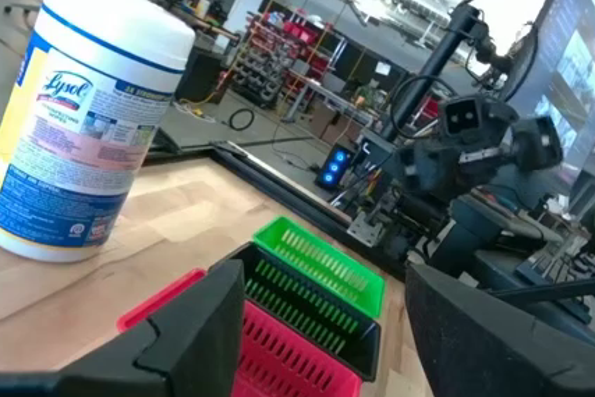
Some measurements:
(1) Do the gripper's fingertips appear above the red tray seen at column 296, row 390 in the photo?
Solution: yes
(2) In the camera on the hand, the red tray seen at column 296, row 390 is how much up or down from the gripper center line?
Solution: 0.183 metres down
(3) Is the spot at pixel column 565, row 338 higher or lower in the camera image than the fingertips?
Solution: lower
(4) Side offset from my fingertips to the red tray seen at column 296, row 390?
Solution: 0.003 metres left
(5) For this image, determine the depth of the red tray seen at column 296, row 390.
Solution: 0.324 metres
